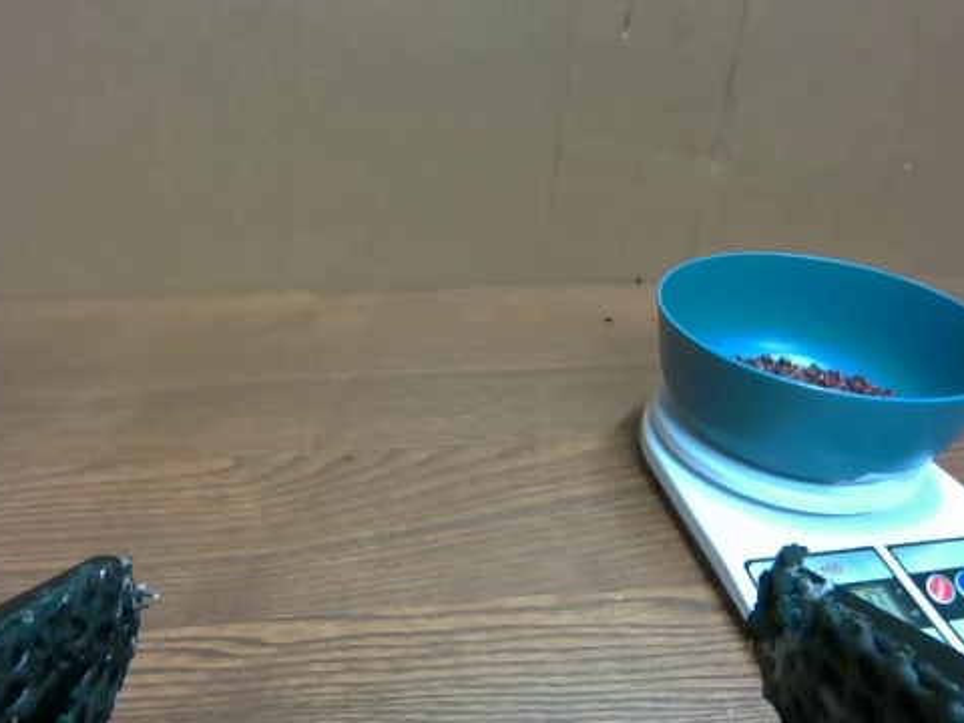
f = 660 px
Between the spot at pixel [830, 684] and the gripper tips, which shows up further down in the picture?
In the picture, the spot at pixel [830, 684] appears further down.
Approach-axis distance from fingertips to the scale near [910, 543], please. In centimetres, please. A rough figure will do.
That'd be 17 cm.
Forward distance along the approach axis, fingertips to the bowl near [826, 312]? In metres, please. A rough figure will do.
Approximately 0.31 m.
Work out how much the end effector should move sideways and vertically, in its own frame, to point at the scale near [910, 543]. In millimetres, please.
It's 216 mm right and 140 mm down.
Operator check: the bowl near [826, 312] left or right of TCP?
right
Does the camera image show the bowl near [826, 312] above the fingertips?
Yes.
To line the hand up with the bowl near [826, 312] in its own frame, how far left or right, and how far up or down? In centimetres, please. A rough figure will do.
It's 23 cm right and 8 cm down.
